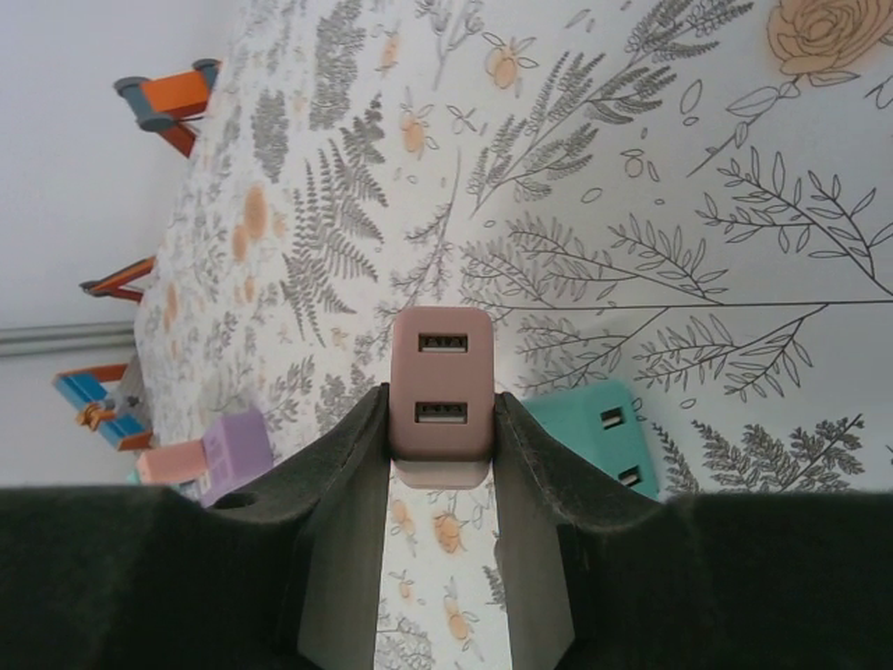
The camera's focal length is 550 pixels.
### If this photo were printed mirror-reversed across a two-page spread, which page would the teal plug @ [593, 419] be on, right or left?
left

### Reading the photo right to left like a line of Arabic text, do you come to the teal plug @ [593, 419] before or after the photo's centre?
before

